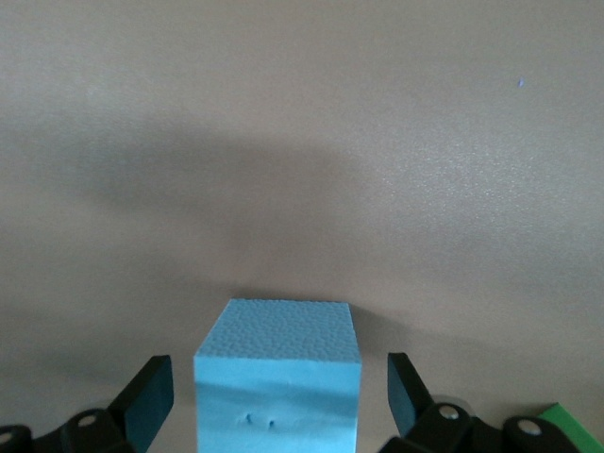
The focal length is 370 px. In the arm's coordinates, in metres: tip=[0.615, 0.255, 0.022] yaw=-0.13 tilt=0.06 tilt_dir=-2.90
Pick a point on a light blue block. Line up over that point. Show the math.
Light blue block: at (277, 362)
Spot straight below the gripper: (280, 360)
Gap right in the picture ≈ 0.003 m
Gap up in the picture ≈ 0.017 m
Picture right, in the arm's axes = (cos(yaw), sin(yaw)) = (cos(-0.13), sin(-0.13)) = (0.992, -0.130)
Picture up, in the arm's axes = (-sin(yaw), cos(yaw)) = (0.130, 0.992)
Move = gap right · picture right + gap up · picture up = 0.003 · (0.992, -0.130) + 0.017 · (0.130, 0.992) = (0.005, 0.016) m
Target = tip + move = (0.615, 0.255) + (0.005, 0.016) = (0.620, 0.271) m
Distance to move = √(0.005² + 0.016²) = 0.017 m
Lined up before moving (within 0.02 m)? 0.017 < 0.02, so yes
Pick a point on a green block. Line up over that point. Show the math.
Green block: at (557, 414)
Spot straight below the gripper: (280, 360)
Gap right in the picture ≈ 0.140 m
Gap up in the picture ≈ -0.041 m
Picture right, in the arm's axes = (cos(yaw), sin(yaw)) = (cos(-0.13), sin(-0.13)) = (0.992, -0.130)
Picture up, in the arm's axes = (-sin(yaw), cos(yaw)) = (0.130, 0.992)
Move = gap right · picture right + gap up · picture up = 0.140 · (0.992, -0.130) + (-0.041) · (0.130, 0.992) = (0.134, -0.059) m
Target = tip + move = (0.615, 0.255) + (0.134, -0.059) = (0.749, 0.196) m
Distance to move = √(0.134² + (-0.059)²) = 0.146 m
Lined up before moving (within 0.02 m)? 0.146 ≥ 0.02, so no
